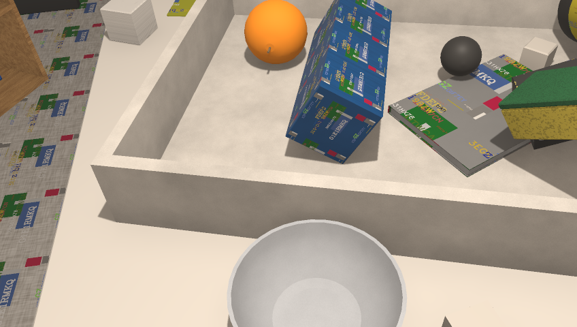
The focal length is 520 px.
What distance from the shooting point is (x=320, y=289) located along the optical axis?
416 mm

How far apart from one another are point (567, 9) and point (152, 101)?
1.593ft

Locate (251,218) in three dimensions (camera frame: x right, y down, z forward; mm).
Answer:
(-32, 47, 441)

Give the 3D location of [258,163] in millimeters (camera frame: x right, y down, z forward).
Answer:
(-31, 0, 525)

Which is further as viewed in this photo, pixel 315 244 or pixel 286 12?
pixel 286 12

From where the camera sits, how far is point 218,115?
0.58 meters

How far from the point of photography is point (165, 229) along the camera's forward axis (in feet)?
1.55

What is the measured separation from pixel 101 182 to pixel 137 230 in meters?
0.06

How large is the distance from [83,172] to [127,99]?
0.12 meters

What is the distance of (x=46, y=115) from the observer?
180.1 cm

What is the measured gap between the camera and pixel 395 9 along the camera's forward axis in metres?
0.70

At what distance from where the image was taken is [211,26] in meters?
0.66

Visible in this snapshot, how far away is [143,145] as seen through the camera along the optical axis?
0.50 meters

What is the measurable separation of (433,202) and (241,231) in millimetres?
167

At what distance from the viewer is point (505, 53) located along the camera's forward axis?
0.64 metres

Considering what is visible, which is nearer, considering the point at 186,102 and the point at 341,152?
the point at 341,152

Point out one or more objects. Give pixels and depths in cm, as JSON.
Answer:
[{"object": "box", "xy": [343, 79], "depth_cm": 47.6}, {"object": "block", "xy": [128, 20], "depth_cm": 68.2}, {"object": "ball", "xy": [460, 56], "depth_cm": 56.6}]

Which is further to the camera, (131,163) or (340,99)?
(340,99)
